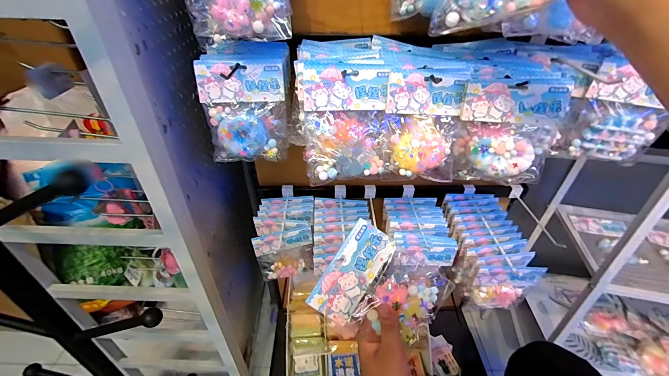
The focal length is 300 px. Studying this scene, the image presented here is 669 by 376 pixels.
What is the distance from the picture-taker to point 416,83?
416 millimetres

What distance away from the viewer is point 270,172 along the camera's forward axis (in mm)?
726

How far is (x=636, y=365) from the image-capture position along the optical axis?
0.73 m

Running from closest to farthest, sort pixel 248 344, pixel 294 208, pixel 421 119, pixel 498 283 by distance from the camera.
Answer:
1. pixel 421 119
2. pixel 498 283
3. pixel 294 208
4. pixel 248 344

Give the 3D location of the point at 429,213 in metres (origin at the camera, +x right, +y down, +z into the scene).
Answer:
(0.220, 0.059, 0.688)

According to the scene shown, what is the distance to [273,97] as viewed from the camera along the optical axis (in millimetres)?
459

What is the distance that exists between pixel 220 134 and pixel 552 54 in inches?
21.77

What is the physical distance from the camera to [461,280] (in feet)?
2.28

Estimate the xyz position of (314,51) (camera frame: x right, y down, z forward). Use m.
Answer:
(-0.032, -0.211, 0.461)

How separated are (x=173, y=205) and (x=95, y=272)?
62.2 cm

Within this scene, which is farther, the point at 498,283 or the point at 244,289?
the point at 244,289

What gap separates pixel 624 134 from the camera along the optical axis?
48.2 cm

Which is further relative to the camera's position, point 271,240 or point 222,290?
point 222,290

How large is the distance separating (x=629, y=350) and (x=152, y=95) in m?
1.21

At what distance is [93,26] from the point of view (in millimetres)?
298

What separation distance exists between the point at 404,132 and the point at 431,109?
0.178ft

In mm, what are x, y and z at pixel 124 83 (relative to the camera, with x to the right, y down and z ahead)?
(-241, -120, 343)

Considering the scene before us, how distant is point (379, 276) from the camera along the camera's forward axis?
0.39 metres

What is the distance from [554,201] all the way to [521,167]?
0.50 metres

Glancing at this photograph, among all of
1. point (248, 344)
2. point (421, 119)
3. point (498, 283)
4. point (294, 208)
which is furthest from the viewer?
point (248, 344)

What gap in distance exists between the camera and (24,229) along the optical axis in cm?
48.7

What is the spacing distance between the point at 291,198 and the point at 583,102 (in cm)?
58.7

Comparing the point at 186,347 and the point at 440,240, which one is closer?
the point at 440,240
